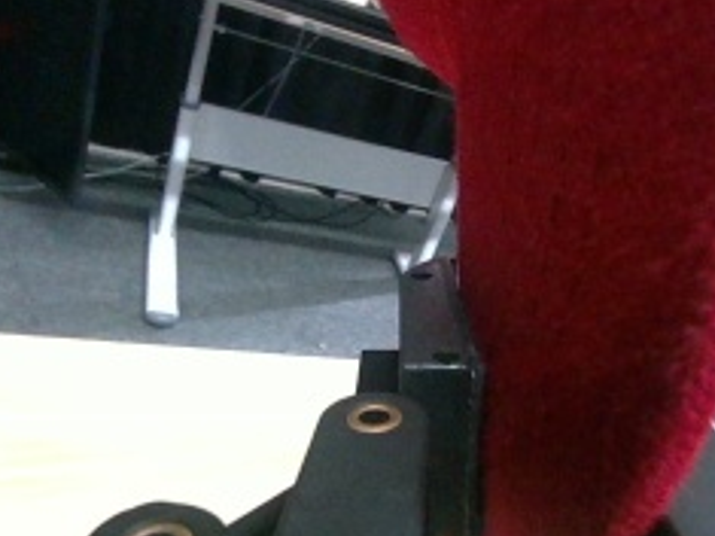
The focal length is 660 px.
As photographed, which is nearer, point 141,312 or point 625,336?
point 625,336

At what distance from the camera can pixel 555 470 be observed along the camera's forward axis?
0.070 m

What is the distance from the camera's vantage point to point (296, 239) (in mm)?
1979

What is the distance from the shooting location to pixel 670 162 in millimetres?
51

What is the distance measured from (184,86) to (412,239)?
3.210 ft

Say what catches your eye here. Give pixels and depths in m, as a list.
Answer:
- red cap (622, 232): 0.055 m

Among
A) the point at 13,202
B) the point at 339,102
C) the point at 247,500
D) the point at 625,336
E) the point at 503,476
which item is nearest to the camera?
the point at 625,336

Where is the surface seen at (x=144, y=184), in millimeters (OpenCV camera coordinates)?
(-608, -239, 1969)

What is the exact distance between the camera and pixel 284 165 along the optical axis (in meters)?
1.758

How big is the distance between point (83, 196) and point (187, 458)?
1.532m

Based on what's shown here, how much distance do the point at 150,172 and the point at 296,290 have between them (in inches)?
25.63

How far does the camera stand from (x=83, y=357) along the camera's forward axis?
46.9 centimetres

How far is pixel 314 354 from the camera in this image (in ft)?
4.993

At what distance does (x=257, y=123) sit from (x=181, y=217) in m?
0.381

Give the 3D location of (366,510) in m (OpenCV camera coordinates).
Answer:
(0.001, 0.022, 0.060)

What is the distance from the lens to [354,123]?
6.189 ft

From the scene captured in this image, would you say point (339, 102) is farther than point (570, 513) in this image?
Yes

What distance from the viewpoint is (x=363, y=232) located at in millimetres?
2154
